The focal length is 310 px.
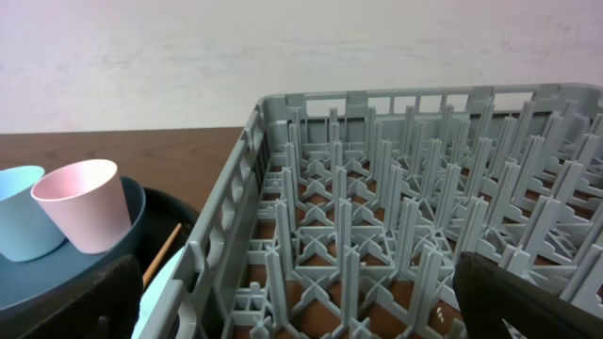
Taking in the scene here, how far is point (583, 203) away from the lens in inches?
13.90

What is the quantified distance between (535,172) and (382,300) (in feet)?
0.982

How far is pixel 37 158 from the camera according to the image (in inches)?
21.91

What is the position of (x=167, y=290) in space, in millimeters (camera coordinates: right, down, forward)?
(-73, 68, 169)

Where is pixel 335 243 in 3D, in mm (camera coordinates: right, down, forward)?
(38, 77, 312)

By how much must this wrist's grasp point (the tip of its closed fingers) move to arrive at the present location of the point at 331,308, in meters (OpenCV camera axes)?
(0.023, 0.064, 0.120)

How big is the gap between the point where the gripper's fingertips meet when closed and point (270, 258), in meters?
0.138

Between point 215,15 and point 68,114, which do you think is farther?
point 68,114

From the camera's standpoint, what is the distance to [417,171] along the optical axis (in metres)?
0.414

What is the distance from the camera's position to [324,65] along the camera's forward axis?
1.816 ft

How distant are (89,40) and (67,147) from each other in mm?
211

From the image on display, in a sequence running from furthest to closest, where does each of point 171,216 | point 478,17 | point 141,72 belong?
point 141,72, point 478,17, point 171,216

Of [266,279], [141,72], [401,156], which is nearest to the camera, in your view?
[266,279]

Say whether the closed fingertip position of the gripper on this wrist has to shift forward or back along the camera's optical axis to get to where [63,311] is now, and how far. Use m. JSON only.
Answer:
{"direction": "back", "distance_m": 0.031}

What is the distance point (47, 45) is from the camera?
57.2 centimetres

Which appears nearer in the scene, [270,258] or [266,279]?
[270,258]

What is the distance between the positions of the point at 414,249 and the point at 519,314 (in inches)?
9.44

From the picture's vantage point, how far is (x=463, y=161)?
412mm

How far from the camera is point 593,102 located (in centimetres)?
40.0

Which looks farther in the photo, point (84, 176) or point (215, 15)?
point (215, 15)

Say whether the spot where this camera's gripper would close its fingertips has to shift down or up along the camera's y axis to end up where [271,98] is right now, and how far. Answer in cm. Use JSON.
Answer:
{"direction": "up", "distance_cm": 13.6}

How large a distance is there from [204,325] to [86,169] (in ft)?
0.765

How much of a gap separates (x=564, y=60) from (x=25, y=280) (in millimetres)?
819

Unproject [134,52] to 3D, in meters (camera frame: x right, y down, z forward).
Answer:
(-0.308, -0.217, 0.568)

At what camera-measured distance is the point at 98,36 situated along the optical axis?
558 mm

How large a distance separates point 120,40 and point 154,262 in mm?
465

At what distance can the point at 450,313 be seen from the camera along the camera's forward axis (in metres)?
0.242
